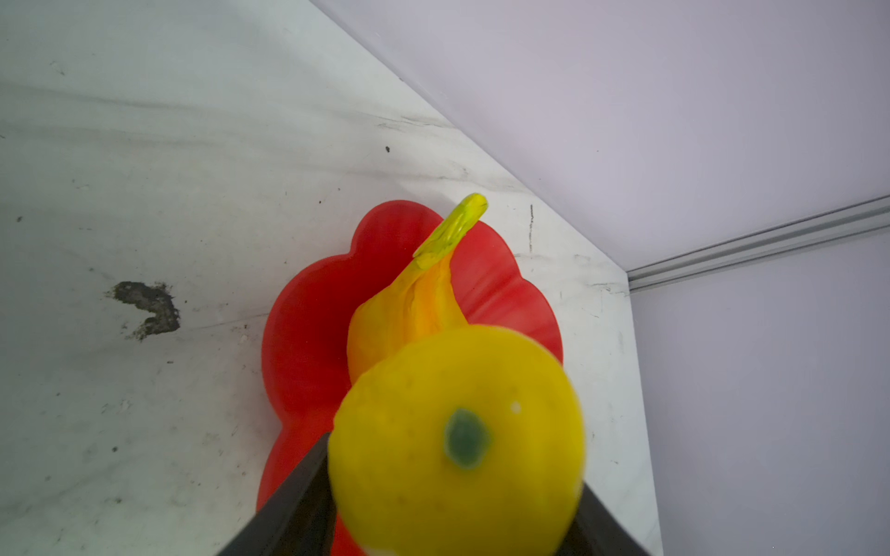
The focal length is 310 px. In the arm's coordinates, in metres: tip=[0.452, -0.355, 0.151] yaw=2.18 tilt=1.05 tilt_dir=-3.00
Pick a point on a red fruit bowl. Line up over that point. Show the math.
Red fruit bowl: pixel (316, 304)
Going straight down, the gripper lands at: (301, 441)
Offset right in the image ≈ -0.018 m (as if seen from straight overhead; perspective puts the point's pixel right of the landing spot)
Offset up in the image ≈ 0.062 m
Image right, in the arm's axes = (cos(yaw), sin(yaw)) = (cos(2.18), sin(2.18)) = (-0.572, 0.820)
Image up, in the arm's axes = (-sin(yaw), cos(yaw)) = (-0.820, -0.572)
Move = offset right × image right + offset up × image up = -0.018 × (-0.572, 0.820) + 0.062 × (-0.820, -0.572) = (-0.041, -0.050) m
Target = tip + move = (0.452, -0.355) + (-0.041, -0.050) = (0.411, -0.405) m
Length of the move = √((-0.041)² + (-0.050)²) = 0.065 m
Lined up before moving (within 0.02 m)? 0.065 ≥ 0.02, so no
